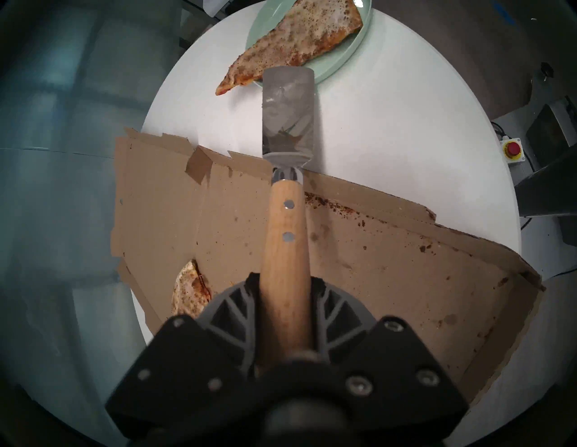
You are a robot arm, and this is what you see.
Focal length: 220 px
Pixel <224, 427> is 7.5 in above the table.
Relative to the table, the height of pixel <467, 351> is 0.0 in.
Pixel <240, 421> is 7.4 in above the table.
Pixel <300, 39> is 0.7 in above the table.
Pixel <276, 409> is 7.1 in above the table.
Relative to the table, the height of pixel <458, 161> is 0.0 in.
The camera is 8.5 in above the table.
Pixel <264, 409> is 7.2 in above the table.
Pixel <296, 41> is 0.7 in above the table.
